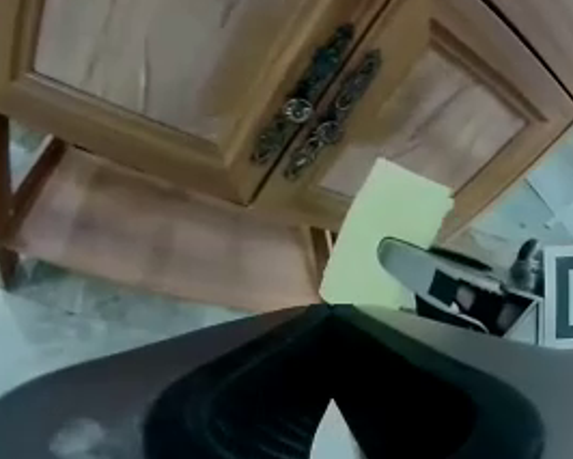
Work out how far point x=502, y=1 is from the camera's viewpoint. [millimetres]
176 mm.
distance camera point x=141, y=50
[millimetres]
209 mm.
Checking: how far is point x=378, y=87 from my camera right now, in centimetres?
23.9 cm.
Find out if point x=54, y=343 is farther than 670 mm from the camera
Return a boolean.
False
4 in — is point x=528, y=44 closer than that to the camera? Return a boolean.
False
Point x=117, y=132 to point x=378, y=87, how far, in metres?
0.225 m.
